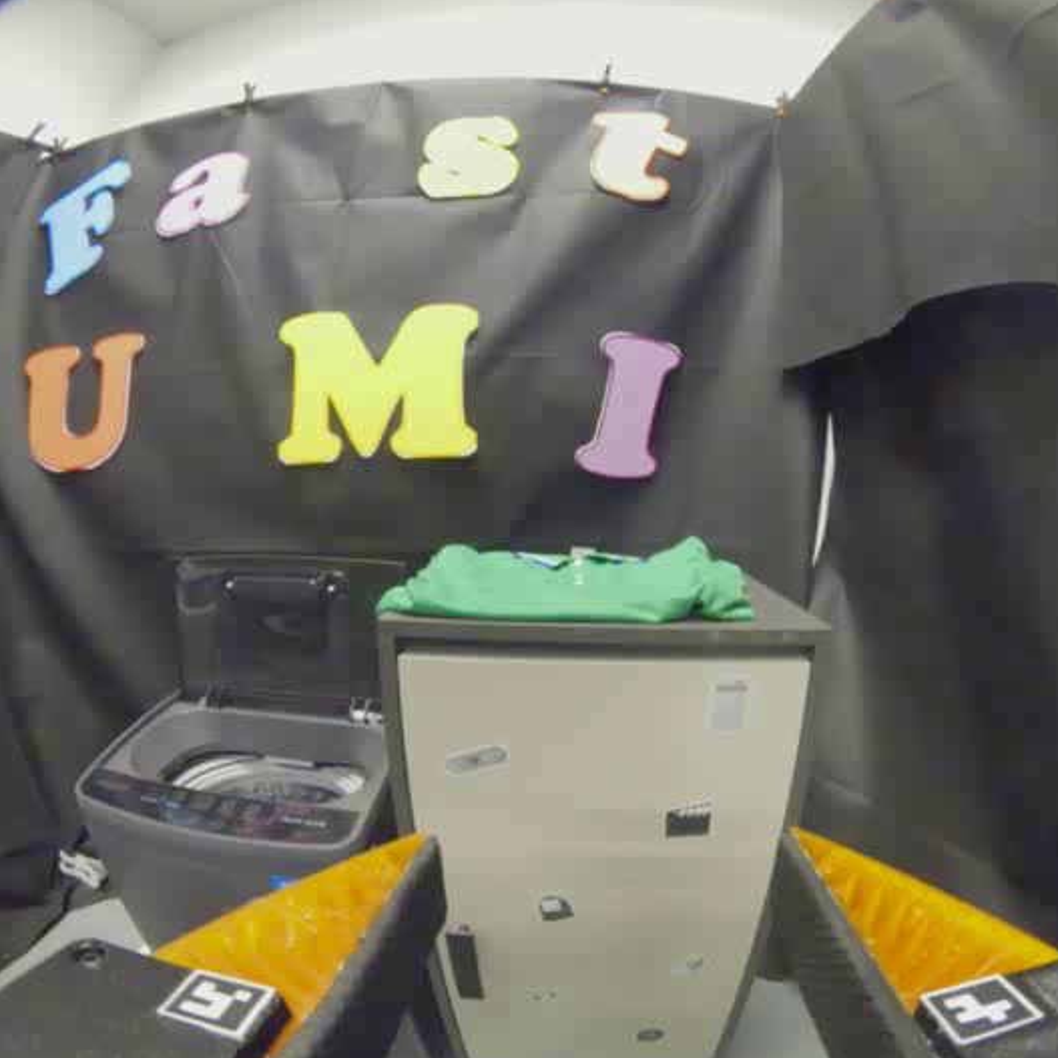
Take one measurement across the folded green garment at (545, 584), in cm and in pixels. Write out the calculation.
Actual size ~ 33.1 cm
Opposite edges: (387, 590), (744, 578)
Apparent size = sqrt((744 - 387)**2 + (590 - 578)**2) = 357 px
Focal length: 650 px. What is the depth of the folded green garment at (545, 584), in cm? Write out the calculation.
Depth = focal length * actual size / apparent size = 650 * 33.1 / 357 = 60.3 cm
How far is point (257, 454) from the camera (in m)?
1.00
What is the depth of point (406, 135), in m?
0.90
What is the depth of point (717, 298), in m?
1.08
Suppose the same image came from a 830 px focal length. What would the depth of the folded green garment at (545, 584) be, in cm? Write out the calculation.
Depth = focal length * actual size / apparent size = 830 * 33.1 / 357 = 77.0 cm
